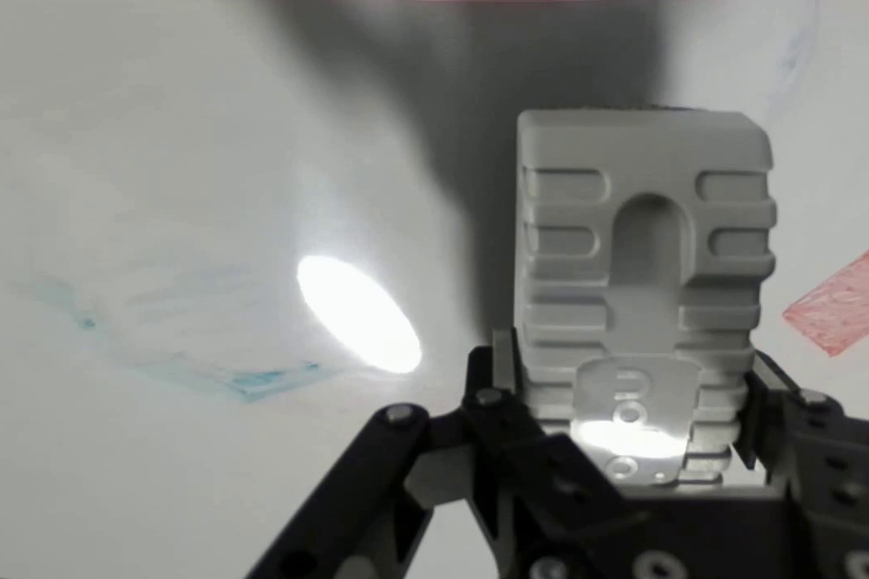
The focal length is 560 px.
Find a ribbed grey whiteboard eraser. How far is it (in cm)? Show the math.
Position in the image: (647, 207)
Edge pixels: (516, 294), (759, 298)
Apparent size = sqrt((759 - 516)**2 + (298 - 294)**2) = 243 px
Physical size ~ 5.7 cm
Distance = focal length * physical size / apparent size = 560 * 5.7 / 243 = 13.1 cm
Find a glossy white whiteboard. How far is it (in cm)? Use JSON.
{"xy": [217, 150], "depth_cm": 16.1}
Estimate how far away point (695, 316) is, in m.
0.131
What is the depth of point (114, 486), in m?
0.212
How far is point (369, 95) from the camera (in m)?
0.165
